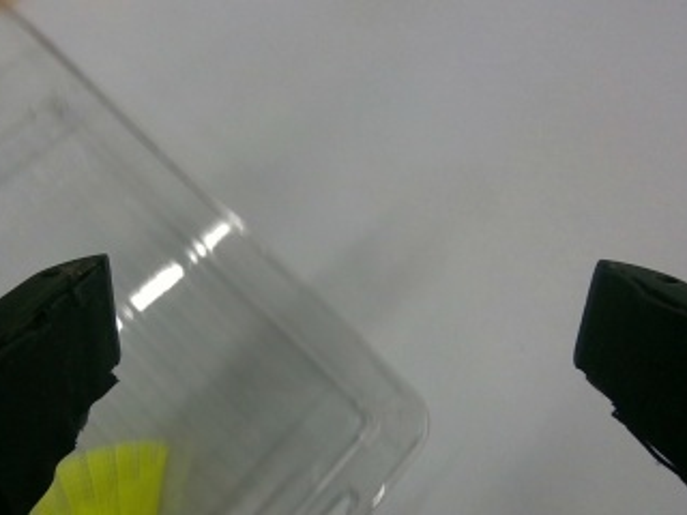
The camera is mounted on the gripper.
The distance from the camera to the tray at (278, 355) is 22 centimeters.
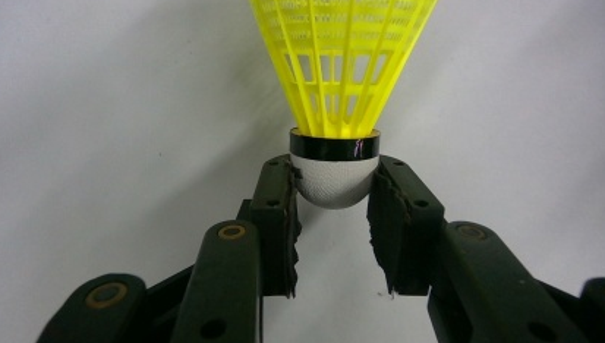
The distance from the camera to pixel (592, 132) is 15 centimeters.
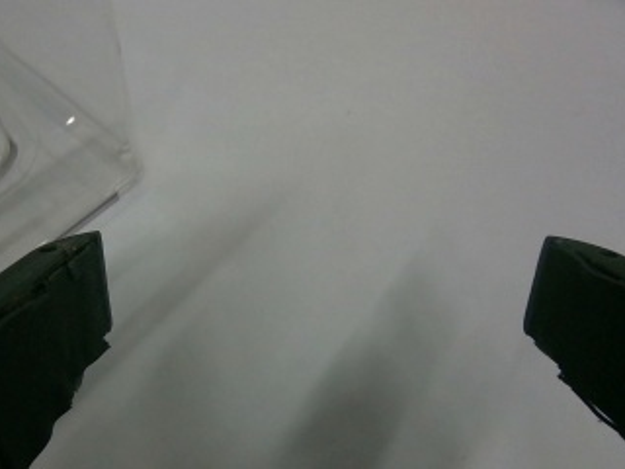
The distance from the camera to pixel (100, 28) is 17 centimeters.
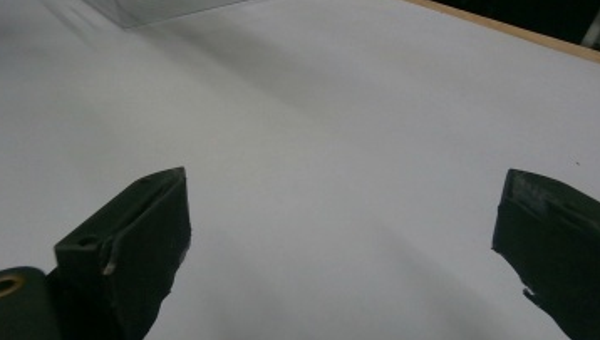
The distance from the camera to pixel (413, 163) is 23 centimeters.
